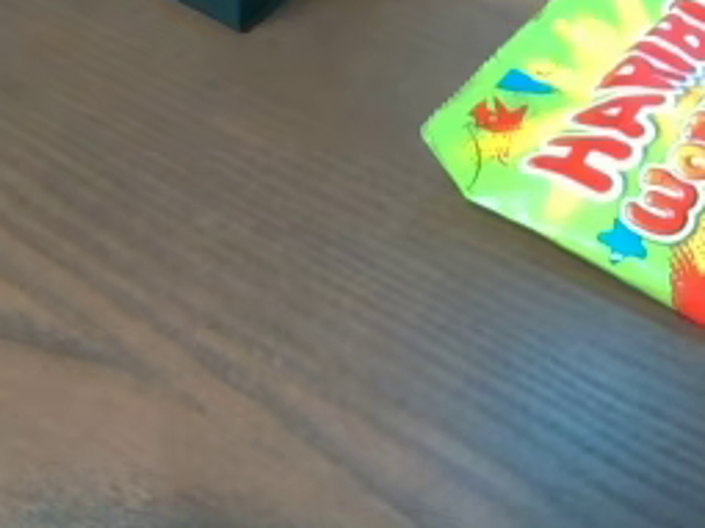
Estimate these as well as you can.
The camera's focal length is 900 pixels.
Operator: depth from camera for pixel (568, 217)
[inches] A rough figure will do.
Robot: 10
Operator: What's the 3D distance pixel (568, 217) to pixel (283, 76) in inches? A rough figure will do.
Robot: 4
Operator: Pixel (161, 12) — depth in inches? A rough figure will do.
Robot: 12
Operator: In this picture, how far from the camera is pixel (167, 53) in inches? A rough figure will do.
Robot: 11
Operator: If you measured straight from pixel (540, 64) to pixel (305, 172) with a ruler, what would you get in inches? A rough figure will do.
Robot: 3
